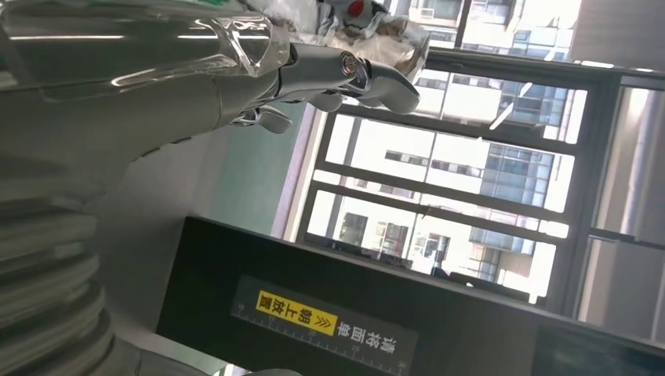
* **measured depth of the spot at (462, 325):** 33.3 cm.
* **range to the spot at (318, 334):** 36.3 cm.
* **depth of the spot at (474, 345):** 32.8 cm.
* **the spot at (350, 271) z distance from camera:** 36.7 cm.
